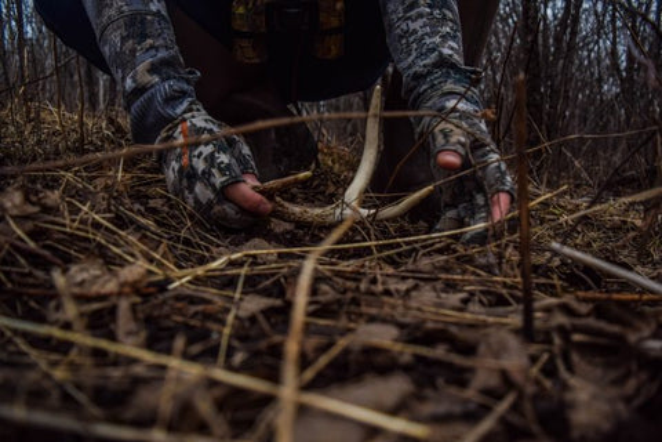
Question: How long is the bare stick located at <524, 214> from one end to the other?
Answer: 0.227 meters.

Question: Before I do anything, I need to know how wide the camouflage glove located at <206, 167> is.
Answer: 0.114 meters.

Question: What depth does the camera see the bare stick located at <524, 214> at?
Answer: 0.577 meters.

